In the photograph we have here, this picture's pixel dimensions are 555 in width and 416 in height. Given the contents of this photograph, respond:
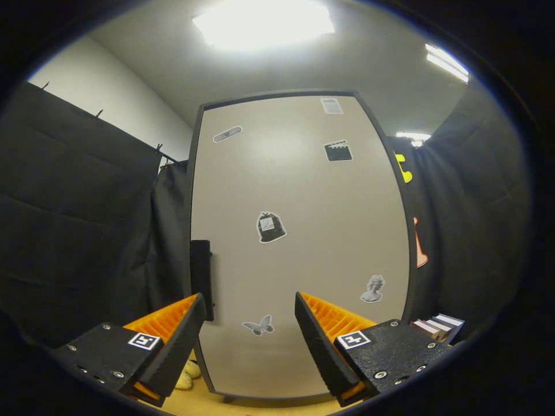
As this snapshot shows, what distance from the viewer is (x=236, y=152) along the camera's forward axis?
0.33 meters

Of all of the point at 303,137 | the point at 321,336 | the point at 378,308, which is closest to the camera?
the point at 321,336

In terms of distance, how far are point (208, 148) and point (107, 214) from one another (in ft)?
2.46

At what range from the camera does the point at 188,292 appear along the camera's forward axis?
242 millimetres

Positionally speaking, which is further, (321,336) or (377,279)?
(377,279)

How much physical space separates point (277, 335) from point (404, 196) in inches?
12.97

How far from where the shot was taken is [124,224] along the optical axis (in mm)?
714

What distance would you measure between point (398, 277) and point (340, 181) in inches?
7.97

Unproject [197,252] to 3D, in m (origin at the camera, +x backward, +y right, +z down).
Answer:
(-0.256, -0.122, 0.078)

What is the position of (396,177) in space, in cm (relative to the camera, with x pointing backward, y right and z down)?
(-27.8, 21.5, -6.3)

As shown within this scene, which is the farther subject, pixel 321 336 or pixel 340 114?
pixel 340 114

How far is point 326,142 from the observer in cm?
31.3

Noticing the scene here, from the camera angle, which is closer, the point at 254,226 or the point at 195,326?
the point at 195,326

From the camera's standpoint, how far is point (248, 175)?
1.016 ft

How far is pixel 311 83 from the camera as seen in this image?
5.032 ft

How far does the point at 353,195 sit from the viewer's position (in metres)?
0.28

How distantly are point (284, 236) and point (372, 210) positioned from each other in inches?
5.87

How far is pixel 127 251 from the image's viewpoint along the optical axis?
0.70 metres

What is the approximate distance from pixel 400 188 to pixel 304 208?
18.0cm

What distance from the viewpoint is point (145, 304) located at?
2.268 feet

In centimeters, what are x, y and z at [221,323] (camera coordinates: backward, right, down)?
(-23.7, -8.4, 21.6)

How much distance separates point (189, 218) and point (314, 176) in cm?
22.8

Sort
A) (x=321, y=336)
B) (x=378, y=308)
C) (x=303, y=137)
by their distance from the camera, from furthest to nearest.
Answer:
(x=303, y=137), (x=378, y=308), (x=321, y=336)
